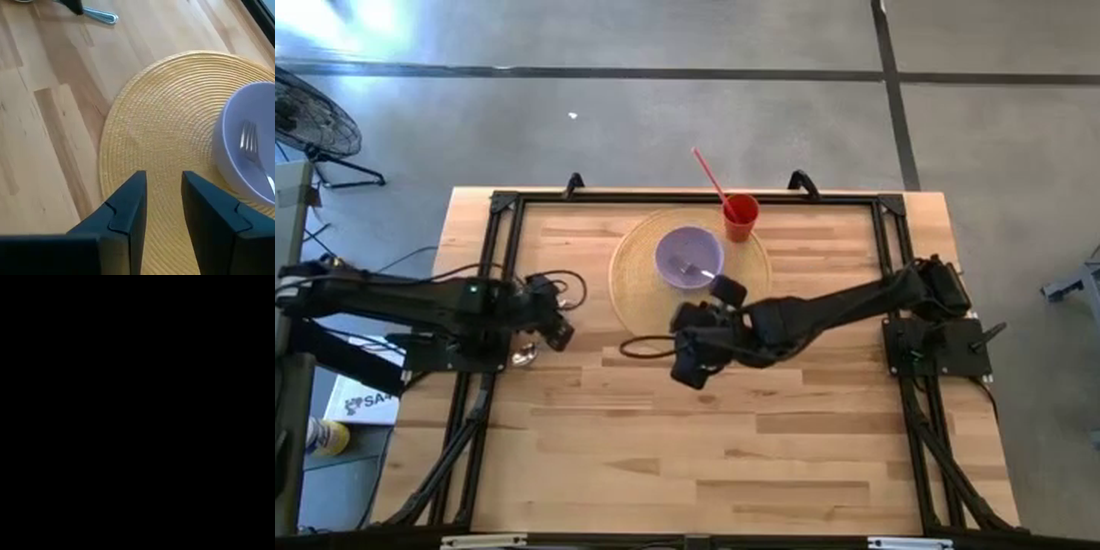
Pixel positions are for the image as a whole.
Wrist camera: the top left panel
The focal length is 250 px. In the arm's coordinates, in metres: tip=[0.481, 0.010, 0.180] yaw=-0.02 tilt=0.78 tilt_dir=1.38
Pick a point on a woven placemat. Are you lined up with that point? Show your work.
Woven placemat: at (154, 130)
Where the gripper would land if it went straight down: (125, 220)
Gap right in the picture ~ 0.035 m
Gap up in the picture ~ 0.113 m
Picture right, in the arm's axes = (cos(yaw), sin(yaw)) = (cos(-0.02), sin(-0.02)) = (1.000, -0.020)
Picture up, in the arm's axes = (-sin(yaw), cos(yaw)) = (0.020, 1.000)
Move = gap right * picture right + gap up * picture up = 0.035 * (1.000, -0.020) + 0.113 * (0.020, 1.000) = (0.037, 0.112) m
New position = tip + move = (0.481, 0.010) + (0.037, 0.112) = (0.518, 0.122) m
Distance to move = sqrt(0.037**2 + 0.112**2) = 0.118 m
Lined up (within 0.02 m)? 0.118 >= 0.02, so no
